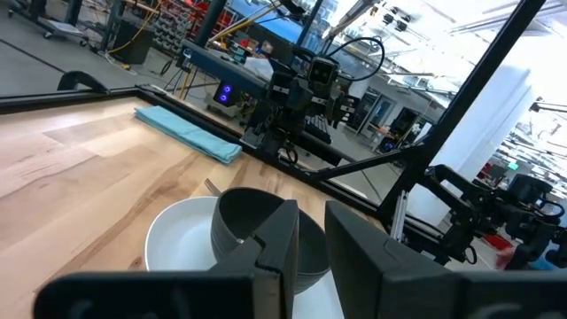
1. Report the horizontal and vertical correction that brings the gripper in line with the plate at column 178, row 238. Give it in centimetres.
11.9 centimeters left and 11.4 centimeters down in the gripper's frame.
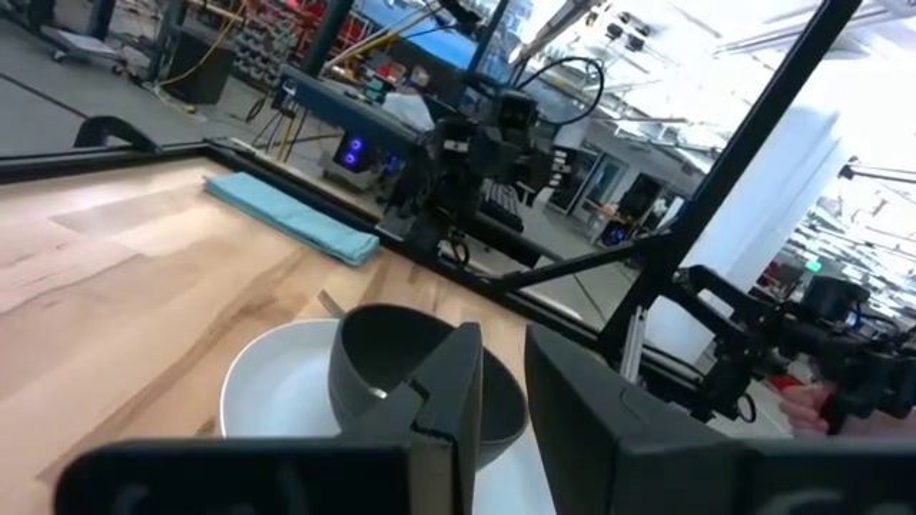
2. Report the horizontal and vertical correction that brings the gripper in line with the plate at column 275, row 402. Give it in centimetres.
12.5 centimeters left and 12.1 centimeters down in the gripper's frame.
